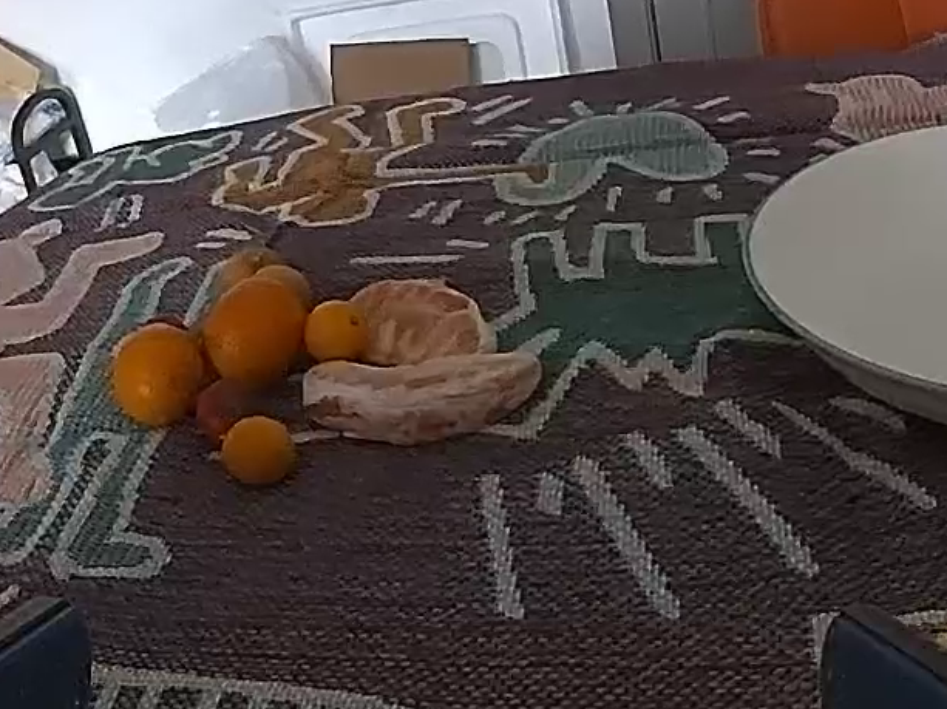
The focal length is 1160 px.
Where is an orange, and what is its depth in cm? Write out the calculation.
Position in the image: (161, 369)
Edges: (122, 409), (193, 338)
Span in pixels = √((193 − 122)² + (409 − 338)²) = 100 px
Actual span ≈ 3.9 cm
Depth = focal length × actual span ÷ span in pixels = 1160 × 3.9 ÷ 100 = 45.2 cm
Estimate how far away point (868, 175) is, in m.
0.441
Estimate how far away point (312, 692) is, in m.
0.301
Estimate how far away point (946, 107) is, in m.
0.545
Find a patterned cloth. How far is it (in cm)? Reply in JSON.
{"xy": [504, 677], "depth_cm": 29.4}
